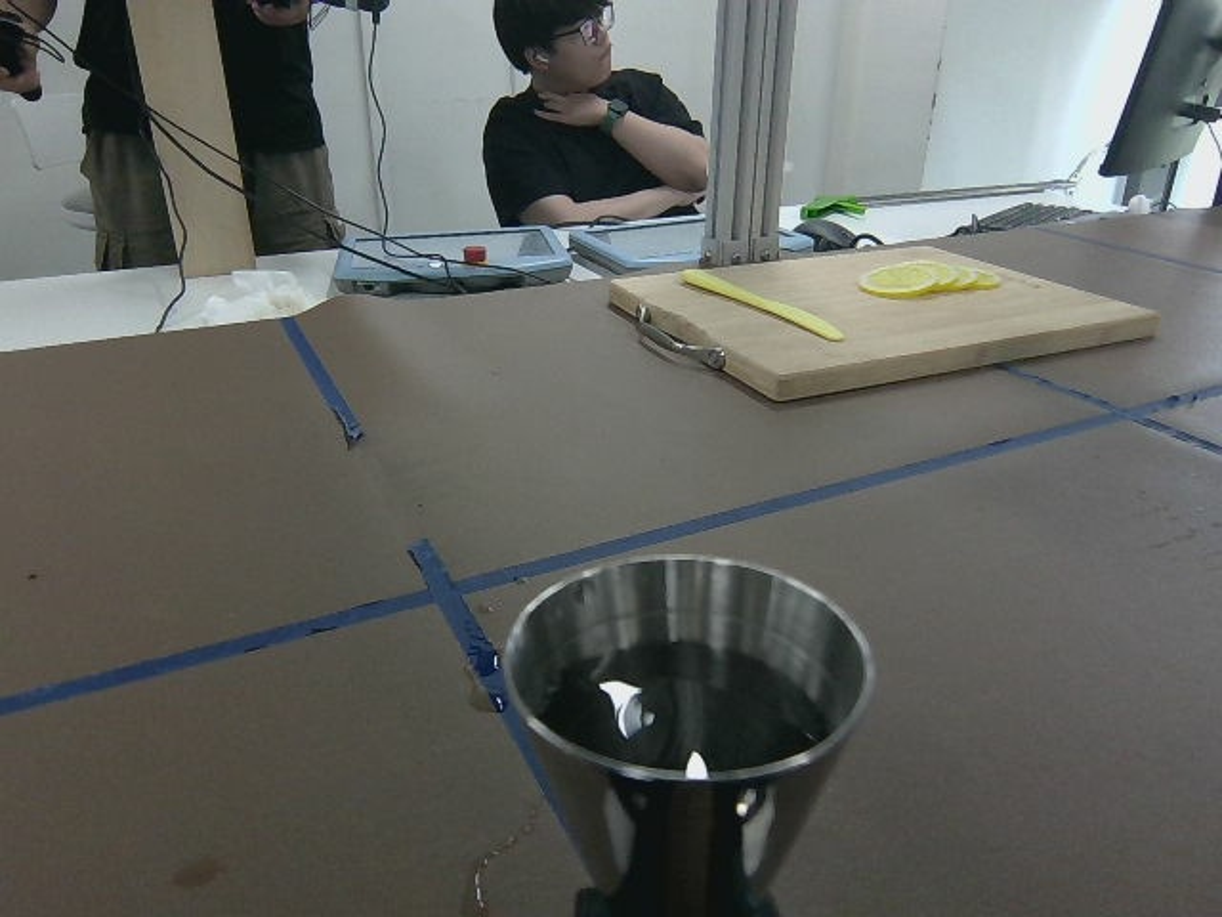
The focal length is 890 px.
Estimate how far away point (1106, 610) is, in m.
0.337
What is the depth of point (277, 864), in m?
0.234
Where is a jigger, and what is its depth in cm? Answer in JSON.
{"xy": [749, 711], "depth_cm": 20.1}
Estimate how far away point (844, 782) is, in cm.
26.1
